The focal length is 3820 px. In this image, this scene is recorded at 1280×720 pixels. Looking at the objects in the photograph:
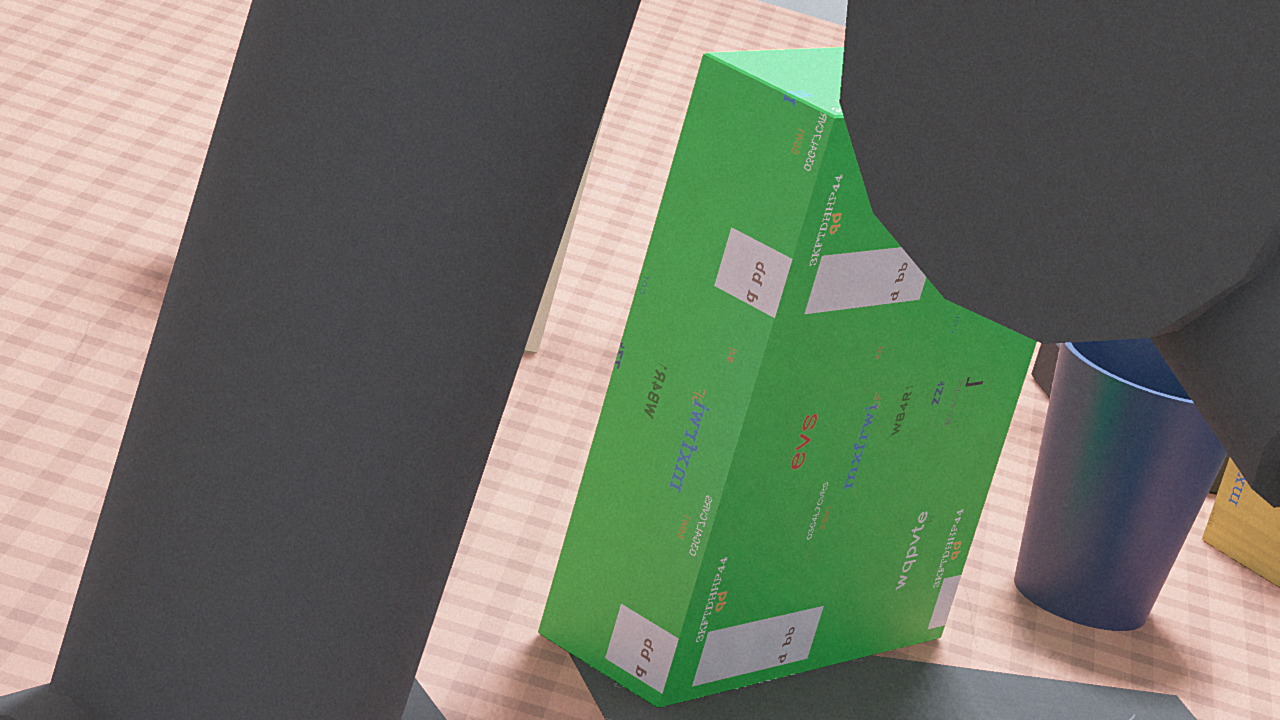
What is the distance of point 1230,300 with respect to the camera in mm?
606

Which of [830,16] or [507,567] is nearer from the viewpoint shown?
[507,567]

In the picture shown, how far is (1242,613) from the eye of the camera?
4.991ft

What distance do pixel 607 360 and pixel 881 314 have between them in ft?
1.085

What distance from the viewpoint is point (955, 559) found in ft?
4.565

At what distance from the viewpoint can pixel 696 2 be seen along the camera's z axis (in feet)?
7.327

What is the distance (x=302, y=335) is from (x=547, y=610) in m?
0.649

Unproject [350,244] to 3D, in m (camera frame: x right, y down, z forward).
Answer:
(-0.050, -0.020, 0.660)

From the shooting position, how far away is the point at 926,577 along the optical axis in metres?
1.381

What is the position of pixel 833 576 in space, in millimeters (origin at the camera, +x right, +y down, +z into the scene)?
(67, 76, 1332)

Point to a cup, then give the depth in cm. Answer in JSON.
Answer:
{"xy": [1113, 484], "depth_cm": 143.7}

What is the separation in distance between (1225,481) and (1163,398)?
0.170 meters

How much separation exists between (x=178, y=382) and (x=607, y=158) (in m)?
1.205

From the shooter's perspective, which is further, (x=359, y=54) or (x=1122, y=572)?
(x=1122, y=572)

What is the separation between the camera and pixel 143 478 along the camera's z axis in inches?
27.19

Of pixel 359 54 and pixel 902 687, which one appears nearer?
pixel 359 54

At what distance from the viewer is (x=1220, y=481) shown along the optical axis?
1646 millimetres

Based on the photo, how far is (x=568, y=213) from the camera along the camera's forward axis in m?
0.683
